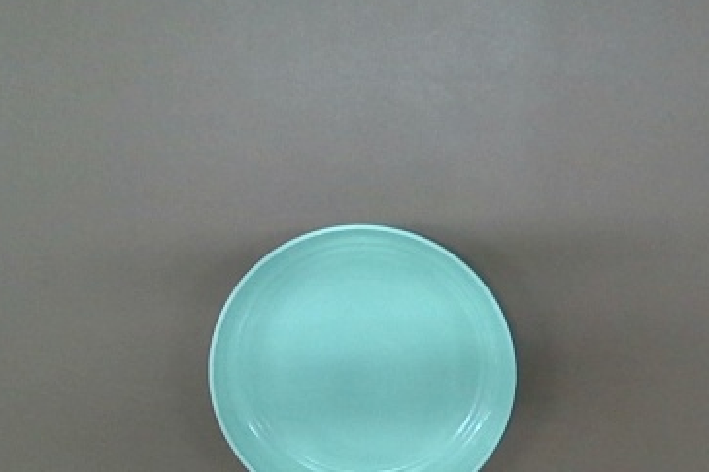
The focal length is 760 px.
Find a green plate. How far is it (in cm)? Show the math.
Location: (364, 366)
Edge pixels: (210, 371), (515, 371)
Size in pixels = 515 - 210 = 305 px
Real size ≈ 19.7 cm
Distance from the camera = focal length * real size / size in pixels = 760 * 19.7 / 305 = 49.1 cm
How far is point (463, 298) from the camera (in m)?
0.492
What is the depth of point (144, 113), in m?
0.483
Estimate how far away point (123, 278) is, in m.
0.501
